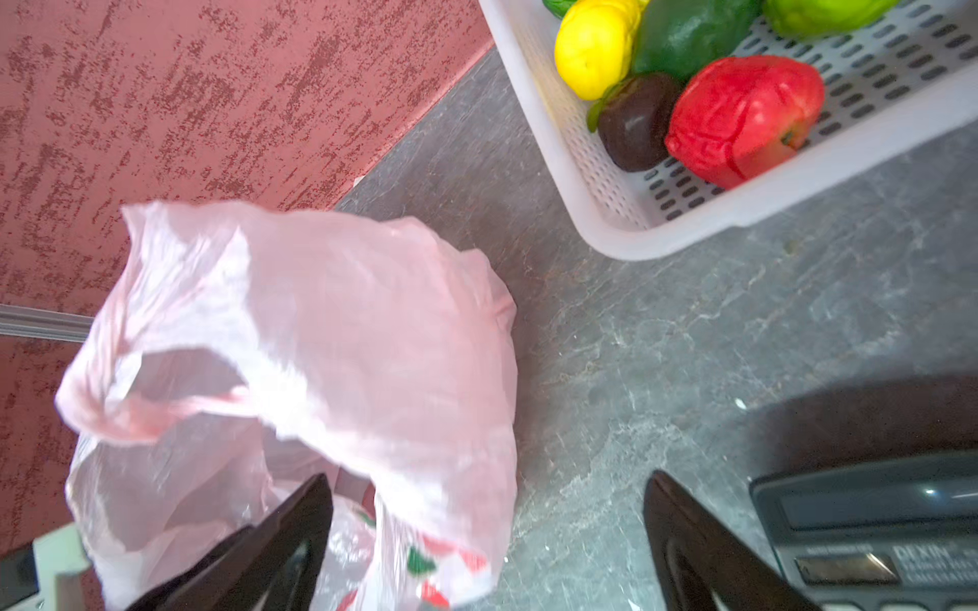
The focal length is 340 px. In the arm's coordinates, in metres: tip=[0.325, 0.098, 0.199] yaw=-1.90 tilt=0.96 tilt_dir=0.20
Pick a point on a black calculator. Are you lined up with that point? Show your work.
Black calculator: pixel (872, 518)
Spot straight below the gripper: (639, 445)
Offset right in the image ≈ 0.102 m
Offset up in the image ≈ -0.024 m
Image right, in the arm's axes = (cos(yaw), sin(yaw)) = (cos(-1.90), sin(-1.90)) = (-0.323, -0.946)
Image up, in the arm's axes = (-sin(yaw), cos(yaw)) = (0.946, -0.323)
Move = offset right × image right + offset up × image up = 0.102 × (-0.323, -0.946) + (-0.024) × (0.946, -0.323) = (-0.056, -0.089) m
New position = tip + move = (0.325, 0.098) + (-0.056, -0.089) = (0.269, 0.009) m
Distance to move = √((-0.056)² + (-0.089)²) = 0.105 m
Lined up (within 0.02 m)? 0.105 ≥ 0.02, so no
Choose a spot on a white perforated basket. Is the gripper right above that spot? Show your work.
White perforated basket: pixel (688, 227)
Spot straight below the gripper: (639, 445)
Offset right in the image ≈ 0.058 m
Offset up in the image ≈ 0.095 m
Image right, in the arm's axes = (cos(yaw), sin(yaw)) = (cos(-1.90), sin(-1.90)) = (-0.323, -0.946)
Image up, in the arm's axes = (-sin(yaw), cos(yaw)) = (0.946, -0.323)
Move = offset right × image right + offset up × image up = 0.058 × (-0.323, -0.946) + 0.095 × (0.946, -0.323) = (0.071, -0.086) m
New position = tip + move = (0.325, 0.098) + (0.071, -0.086) = (0.396, 0.012) m
Distance to move = √(0.071² + (-0.086)²) = 0.112 m
Lined up (within 0.02 m)? 0.112 ≥ 0.02, so no
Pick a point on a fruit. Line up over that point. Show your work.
Fruit: pixel (742, 115)
Spot straight below the gripper: (639, 445)
Offset right in the image ≈ 0.091 m
Offset up in the image ≈ 0.162 m
Image right, in the arm's axes = (cos(yaw), sin(yaw)) = (cos(-1.90), sin(-1.90)) = (-0.323, -0.946)
Image up, in the arm's axes = (-sin(yaw), cos(yaw)) = (0.946, -0.323)
Move = offset right × image right + offset up × image up = 0.091 × (-0.323, -0.946) + 0.162 × (0.946, -0.323) = (0.124, -0.138) m
New position = tip + move = (0.325, 0.098) + (0.124, -0.138) = (0.449, -0.040) m
Distance to move = √(0.124² + (-0.138)²) = 0.186 m
Lined up before moving (within 0.02 m)? 0.186 ≥ 0.02, so no
